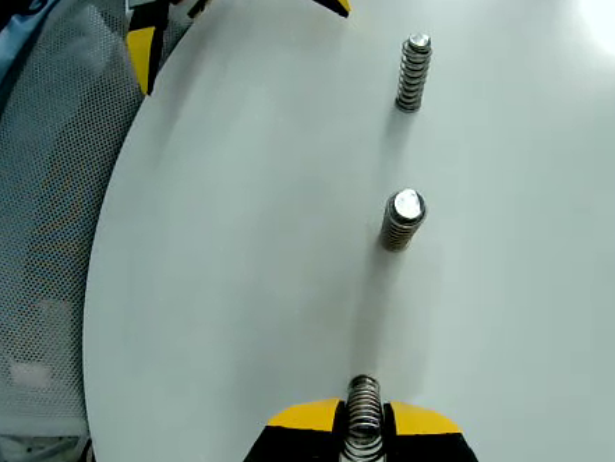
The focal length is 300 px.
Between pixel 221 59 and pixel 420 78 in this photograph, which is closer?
pixel 420 78

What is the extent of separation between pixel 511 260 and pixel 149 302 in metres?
0.233

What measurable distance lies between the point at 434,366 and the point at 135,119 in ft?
0.981

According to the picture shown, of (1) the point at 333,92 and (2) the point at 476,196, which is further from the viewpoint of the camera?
(1) the point at 333,92

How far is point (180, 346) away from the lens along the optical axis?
16.9 cm

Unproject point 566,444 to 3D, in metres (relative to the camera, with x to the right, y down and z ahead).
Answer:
(0.171, 0.145, 0.100)

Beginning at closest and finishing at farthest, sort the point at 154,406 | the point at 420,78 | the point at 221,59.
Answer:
the point at 420,78 → the point at 154,406 → the point at 221,59

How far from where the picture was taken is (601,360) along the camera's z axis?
0.109m

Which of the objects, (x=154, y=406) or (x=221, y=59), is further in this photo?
(x=221, y=59)

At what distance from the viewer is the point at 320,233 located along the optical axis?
0.166 m

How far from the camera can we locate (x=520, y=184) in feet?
0.487

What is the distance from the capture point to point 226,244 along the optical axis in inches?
6.92

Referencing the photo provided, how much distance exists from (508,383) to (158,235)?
0.800 feet

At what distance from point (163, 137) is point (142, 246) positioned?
3.35 inches

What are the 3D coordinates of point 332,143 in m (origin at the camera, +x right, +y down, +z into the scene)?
(0.014, -0.054, 0.177)

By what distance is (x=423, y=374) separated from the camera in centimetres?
13.8

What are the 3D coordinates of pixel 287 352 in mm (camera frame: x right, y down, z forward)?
(-12, 67, 155)

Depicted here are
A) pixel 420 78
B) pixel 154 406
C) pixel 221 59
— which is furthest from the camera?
pixel 221 59

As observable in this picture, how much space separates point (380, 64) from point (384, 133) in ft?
0.203

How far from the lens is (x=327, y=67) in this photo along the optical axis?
0.193m

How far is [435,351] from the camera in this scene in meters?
0.139

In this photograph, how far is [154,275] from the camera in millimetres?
183

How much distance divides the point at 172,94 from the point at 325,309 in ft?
0.712
